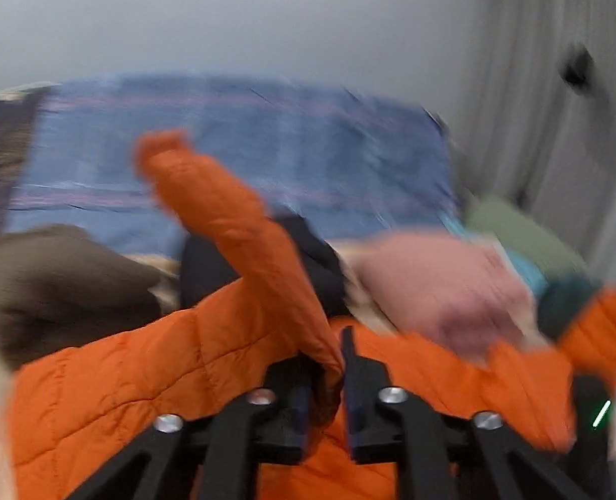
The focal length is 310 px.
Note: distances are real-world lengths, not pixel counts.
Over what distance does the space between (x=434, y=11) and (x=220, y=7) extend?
972 mm

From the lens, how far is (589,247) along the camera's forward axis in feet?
2.659

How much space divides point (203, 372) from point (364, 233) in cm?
89.5

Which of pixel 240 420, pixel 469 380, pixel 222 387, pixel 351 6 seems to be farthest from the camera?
pixel 351 6

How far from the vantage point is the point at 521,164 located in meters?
1.105

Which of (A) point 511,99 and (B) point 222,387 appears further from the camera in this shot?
(A) point 511,99

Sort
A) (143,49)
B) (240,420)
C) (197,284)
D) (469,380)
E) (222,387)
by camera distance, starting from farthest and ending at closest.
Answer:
(143,49), (197,284), (469,380), (222,387), (240,420)

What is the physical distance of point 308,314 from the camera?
88 millimetres

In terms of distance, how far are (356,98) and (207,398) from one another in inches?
45.66

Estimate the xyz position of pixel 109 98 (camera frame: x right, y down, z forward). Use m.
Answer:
(-0.647, -0.490, 0.760)

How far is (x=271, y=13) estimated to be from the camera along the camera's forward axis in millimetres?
903

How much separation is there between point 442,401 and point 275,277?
29.0 cm

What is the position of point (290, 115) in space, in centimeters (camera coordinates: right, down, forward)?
(-6.4, -44.6, 96.2)

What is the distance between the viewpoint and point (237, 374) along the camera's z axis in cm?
10.0

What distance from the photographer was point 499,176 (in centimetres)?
122.6

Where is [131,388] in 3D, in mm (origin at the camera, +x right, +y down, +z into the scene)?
(-68, 51, 95)

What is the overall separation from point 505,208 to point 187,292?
48.01 inches

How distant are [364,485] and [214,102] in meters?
1.015

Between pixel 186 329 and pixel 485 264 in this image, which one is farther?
pixel 485 264

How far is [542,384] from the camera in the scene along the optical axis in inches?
10.46

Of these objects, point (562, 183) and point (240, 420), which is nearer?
point (240, 420)

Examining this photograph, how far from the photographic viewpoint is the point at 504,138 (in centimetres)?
117.5

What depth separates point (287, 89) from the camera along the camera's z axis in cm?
96.8
